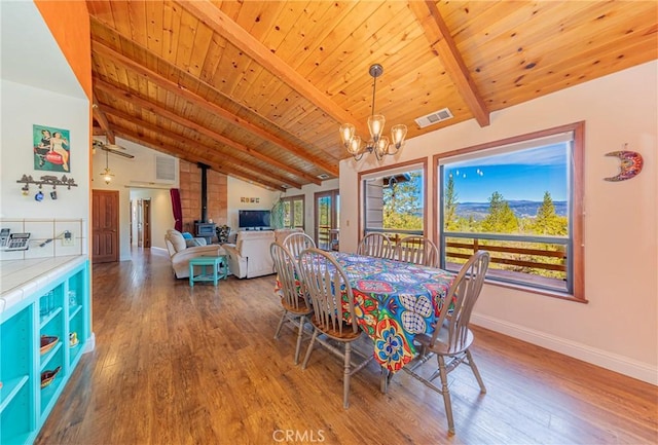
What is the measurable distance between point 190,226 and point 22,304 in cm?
728

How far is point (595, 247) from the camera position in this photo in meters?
2.01

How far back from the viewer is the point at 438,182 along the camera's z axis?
123 inches

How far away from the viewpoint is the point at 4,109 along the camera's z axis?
1729mm

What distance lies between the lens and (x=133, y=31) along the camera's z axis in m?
2.49

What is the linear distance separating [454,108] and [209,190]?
7686 mm

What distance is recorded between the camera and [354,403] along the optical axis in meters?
1.56

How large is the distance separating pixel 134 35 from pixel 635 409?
208 inches

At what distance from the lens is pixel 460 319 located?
56.1 inches

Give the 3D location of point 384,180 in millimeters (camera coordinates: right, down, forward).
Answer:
(1071, -821, 4578)

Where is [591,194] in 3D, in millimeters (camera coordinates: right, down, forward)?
(2256, -238, 2020)

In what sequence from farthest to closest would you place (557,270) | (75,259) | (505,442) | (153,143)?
(153,143) > (557,270) > (75,259) > (505,442)

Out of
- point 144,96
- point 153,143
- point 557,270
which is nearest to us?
point 557,270

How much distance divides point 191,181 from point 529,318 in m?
8.80

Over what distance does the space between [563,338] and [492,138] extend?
206 centimetres

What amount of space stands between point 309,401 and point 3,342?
5.55 ft

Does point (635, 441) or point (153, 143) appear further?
point (153, 143)

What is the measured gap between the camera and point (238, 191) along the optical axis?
28.3 ft

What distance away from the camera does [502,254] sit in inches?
121

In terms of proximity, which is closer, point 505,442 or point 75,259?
point 505,442

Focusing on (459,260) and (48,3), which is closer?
(48,3)

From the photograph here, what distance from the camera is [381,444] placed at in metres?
1.27

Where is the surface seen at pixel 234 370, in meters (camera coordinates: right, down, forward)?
(-0.76, 1.19, 1.89)
